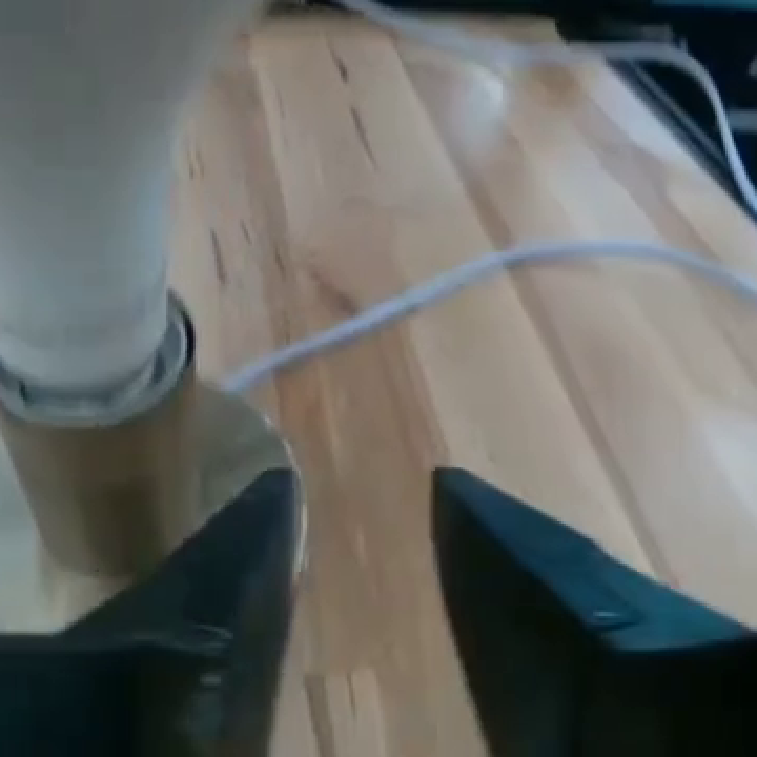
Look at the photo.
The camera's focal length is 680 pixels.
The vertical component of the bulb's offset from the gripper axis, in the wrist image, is 6 centimetres up.
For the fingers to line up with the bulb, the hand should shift 4 centimetres to the left.
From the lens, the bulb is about 8 centimetres away.
